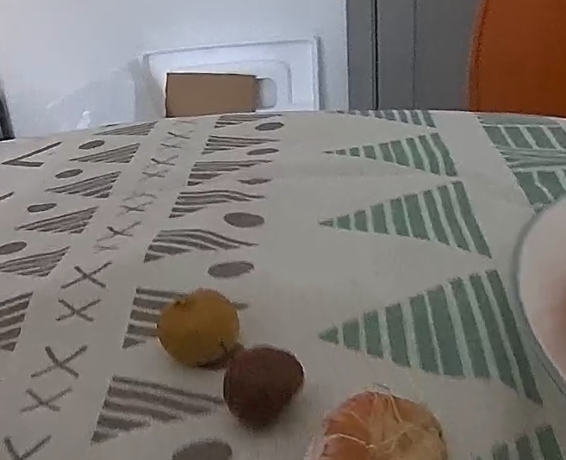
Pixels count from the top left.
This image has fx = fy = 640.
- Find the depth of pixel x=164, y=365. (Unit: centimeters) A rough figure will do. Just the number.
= 22
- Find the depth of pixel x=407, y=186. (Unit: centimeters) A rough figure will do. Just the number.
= 33
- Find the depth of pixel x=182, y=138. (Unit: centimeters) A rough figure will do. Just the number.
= 43
